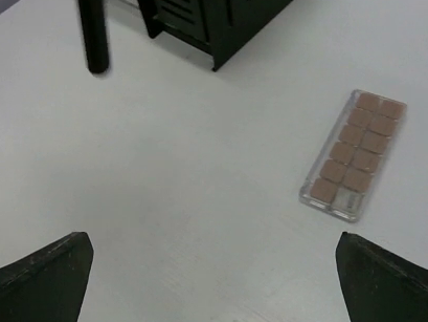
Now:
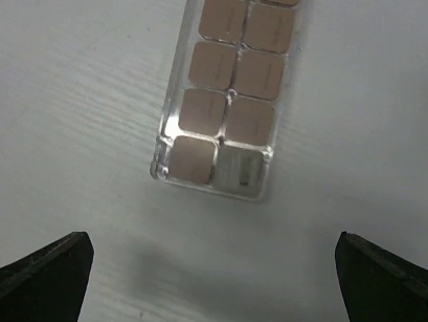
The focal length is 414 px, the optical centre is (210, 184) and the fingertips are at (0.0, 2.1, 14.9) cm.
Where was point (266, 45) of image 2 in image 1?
[371, 149]
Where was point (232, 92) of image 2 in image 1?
[350, 165]
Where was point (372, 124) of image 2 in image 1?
[425, 199]
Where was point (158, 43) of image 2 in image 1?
[315, 141]
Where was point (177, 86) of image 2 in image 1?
[322, 157]
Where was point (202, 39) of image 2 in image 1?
[339, 141]
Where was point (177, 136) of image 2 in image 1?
[317, 178]
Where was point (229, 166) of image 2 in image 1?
[343, 197]
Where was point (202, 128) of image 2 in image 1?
[331, 178]
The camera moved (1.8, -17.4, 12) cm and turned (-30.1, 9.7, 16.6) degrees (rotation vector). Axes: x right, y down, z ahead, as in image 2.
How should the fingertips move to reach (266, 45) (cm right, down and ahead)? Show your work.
In image 1: (371, 149)
Lens distortion: small
With the camera's turn undone = (371, 149) rotated by (30.1, -9.7, -16.6) degrees = (267, -141)
Shift in y = -141 - 45 = -186 px
Pixels from centre = -141 - 184 = -325 px
Depth = (focal length * move down - pixels from centre * move ahead) / shift = (414 * (-17.4) - (-325) * 12) / (-186) = (-7203.6 - (-3900)) / (-186) = -3303.6 / (-186) = 17.8 cm
Right of the camera = (x - centre x) * depth / focal length = (266 - 210) * 17.8 / 414 = 2.4 cm
Down from the camera = (y - centre y) * depth / focal length = (45 - 184) * 17.8 / 414 = -6.0 cm
From the fingertips = (right, down, depth) - fingertips = (2.4, -6.0, 17.8) - (0.0, 2.1, 14.9) = (2.4, -8.1, 2.9) cm
Between the fingers? no
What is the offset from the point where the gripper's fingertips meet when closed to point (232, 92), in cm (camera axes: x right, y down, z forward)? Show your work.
In image 1: (350, 165)
Lens distortion: small
With the camera's turn undone = (350, 165) rotated by (30.1, -9.7, -16.6) degrees = (247, -112)
Shift in y = -112 - 92 = -204 px
Pixels from centre = -112 - 184 = -296 px
Depth = (focal length * move down - pixels from centre * move ahead) / shift = (414 * (-17.4) - (-296) * 12) / (-204) = (-7203.6 - (-3552)) / (-204) = -3651.6 / (-204) = 17.9 cm
Right of the camera = (x - centre x) * depth / focal length = (232 - 210) * 17.9 / 414 = 1.0 cm
Down from the camera = (y - centre y) * depth / focal length = (92 - 184) * 17.9 / 414 = -4.0 cm
From the fingertips = (right, down, depth) - fingertips = (1.0, -4.0, 17.9) - (0.0, 2.1, 14.9) = (1.0, -6.1, 3.0) cm
Between the fingers? no
